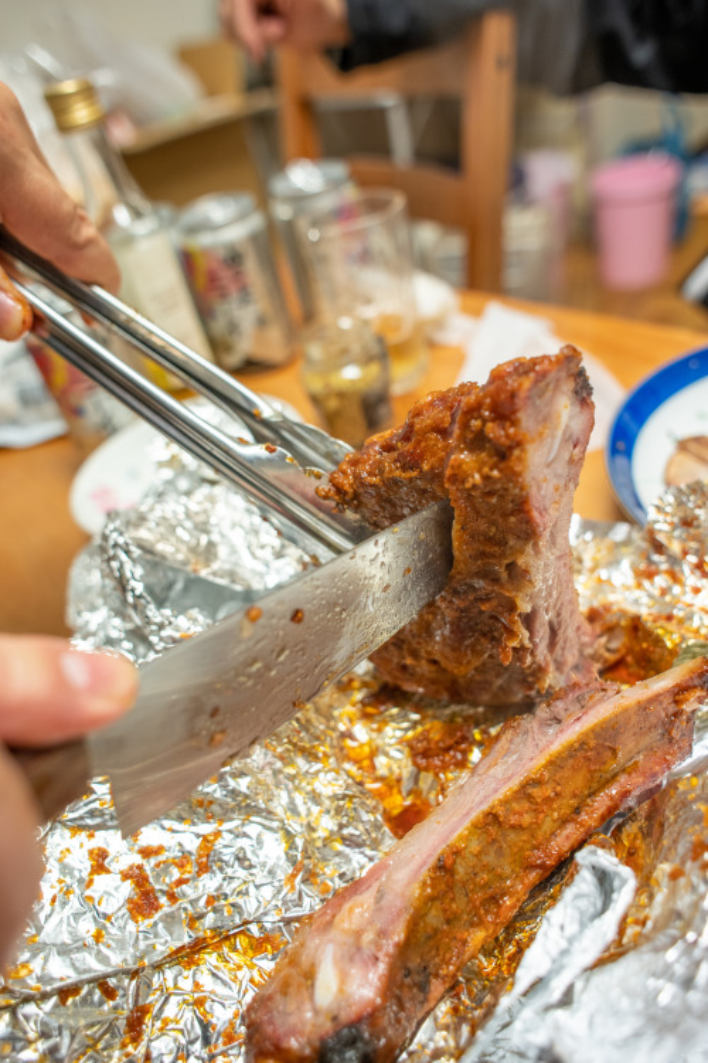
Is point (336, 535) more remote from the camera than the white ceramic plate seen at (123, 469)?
no
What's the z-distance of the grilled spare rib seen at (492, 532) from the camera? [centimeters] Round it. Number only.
33
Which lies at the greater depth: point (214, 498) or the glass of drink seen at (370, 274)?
glass of drink seen at (370, 274)
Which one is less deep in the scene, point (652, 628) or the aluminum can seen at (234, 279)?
point (652, 628)
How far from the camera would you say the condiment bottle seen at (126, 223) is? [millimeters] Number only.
577
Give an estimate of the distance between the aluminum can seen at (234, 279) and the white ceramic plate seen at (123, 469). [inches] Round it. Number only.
6
